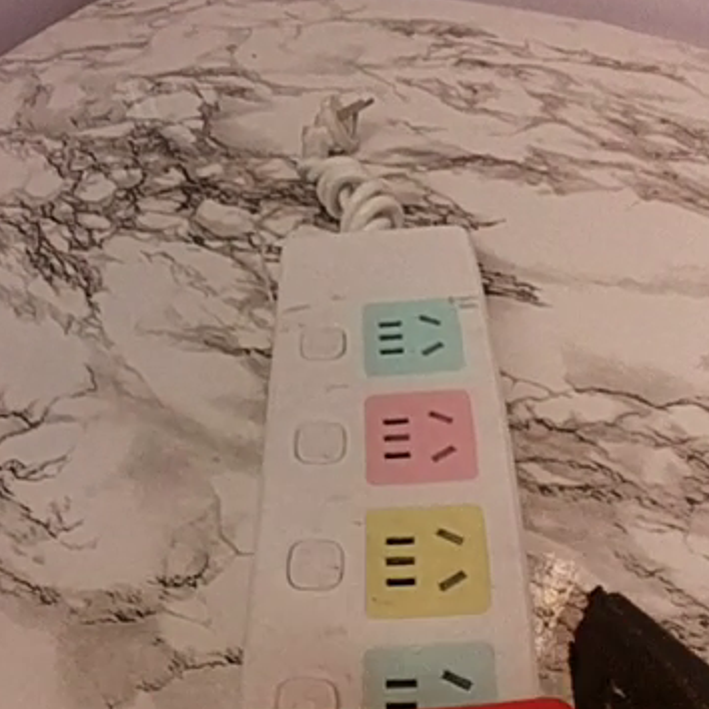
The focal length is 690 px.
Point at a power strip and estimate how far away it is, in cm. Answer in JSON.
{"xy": [387, 569], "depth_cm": 17.8}
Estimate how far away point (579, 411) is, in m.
0.236
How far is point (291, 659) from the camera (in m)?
0.166
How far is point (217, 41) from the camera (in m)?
0.532
